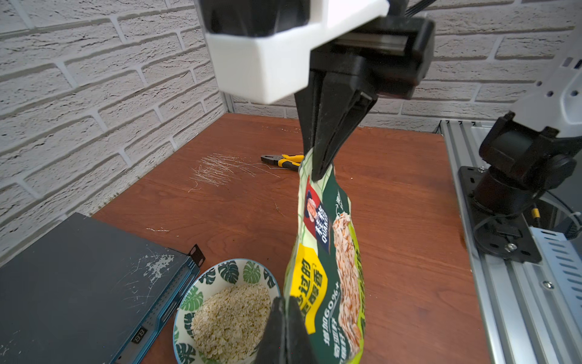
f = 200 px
1. Checking: how far is the spot at pixel (289, 143) from my camera right now in millimetres? No need to be exact. Reply in plain English.
It's about 584 millimetres away.
2. Find which of the spot at pixel (173, 136) and the spot at pixel (116, 171) lies farther from the camera. Reply in plain English.
That's the spot at pixel (173, 136).
3. Identify the one closer to the camera: the spot at pixel (212, 256) or the spot at pixel (151, 115). Reply in plain English.
The spot at pixel (212, 256).
